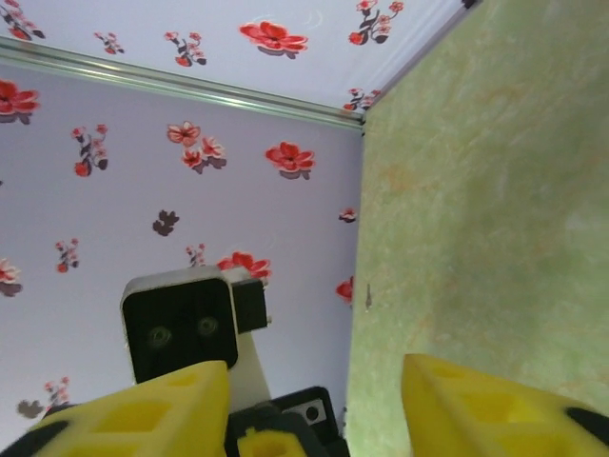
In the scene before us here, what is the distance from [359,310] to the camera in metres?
0.734

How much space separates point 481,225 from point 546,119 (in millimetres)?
130

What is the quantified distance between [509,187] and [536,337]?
157 mm

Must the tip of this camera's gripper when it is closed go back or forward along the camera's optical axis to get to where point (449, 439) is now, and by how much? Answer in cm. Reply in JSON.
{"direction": "back", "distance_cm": 3.0}

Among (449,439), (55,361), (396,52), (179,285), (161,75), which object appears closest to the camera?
(449,439)

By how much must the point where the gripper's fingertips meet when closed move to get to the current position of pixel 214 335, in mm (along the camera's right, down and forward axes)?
(-40, 8, 60)

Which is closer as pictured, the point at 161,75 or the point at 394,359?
the point at 394,359

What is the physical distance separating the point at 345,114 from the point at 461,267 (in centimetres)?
54.8

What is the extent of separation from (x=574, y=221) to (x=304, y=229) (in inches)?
23.14

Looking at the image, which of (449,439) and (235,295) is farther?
(235,295)

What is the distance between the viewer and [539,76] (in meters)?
0.376

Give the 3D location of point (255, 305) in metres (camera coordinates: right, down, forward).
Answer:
(-0.023, 0.033, 0.164)

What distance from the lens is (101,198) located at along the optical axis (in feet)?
2.469

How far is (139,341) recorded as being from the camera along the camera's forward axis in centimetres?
14.3

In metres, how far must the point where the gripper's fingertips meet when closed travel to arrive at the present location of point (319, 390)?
0.093

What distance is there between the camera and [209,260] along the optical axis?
0.795 meters

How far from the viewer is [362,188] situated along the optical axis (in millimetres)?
792

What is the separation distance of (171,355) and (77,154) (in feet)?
2.482

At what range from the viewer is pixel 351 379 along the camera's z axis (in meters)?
0.726

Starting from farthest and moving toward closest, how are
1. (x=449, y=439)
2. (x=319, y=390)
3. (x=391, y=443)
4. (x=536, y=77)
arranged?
1. (x=391, y=443)
2. (x=536, y=77)
3. (x=319, y=390)
4. (x=449, y=439)

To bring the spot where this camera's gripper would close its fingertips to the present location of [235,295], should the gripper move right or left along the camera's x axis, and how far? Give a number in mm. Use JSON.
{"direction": "left", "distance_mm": 32}

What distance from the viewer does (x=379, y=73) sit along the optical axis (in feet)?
2.358

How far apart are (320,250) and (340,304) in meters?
0.132

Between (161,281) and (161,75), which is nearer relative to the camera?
(161,281)

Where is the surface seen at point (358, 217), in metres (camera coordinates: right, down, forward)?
(0.123, -0.028, 0.894)

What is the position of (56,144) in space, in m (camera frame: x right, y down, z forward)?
(-0.506, -0.171, 0.740)

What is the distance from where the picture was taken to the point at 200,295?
0.149 m
